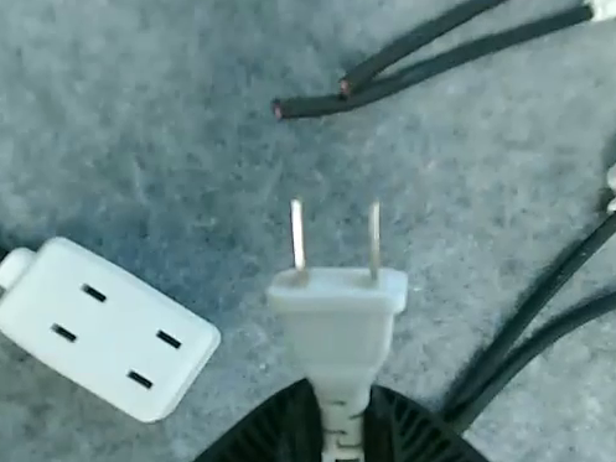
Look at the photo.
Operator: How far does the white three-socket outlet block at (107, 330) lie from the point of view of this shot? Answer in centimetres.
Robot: 14.4 cm
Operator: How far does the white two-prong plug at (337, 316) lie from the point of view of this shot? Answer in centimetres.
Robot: 10.6 cm
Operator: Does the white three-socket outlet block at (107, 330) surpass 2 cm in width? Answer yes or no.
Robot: yes
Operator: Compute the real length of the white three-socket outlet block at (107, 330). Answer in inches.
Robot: 2.3 in
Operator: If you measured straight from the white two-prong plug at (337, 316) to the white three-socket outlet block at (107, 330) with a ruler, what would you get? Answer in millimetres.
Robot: 74 mm
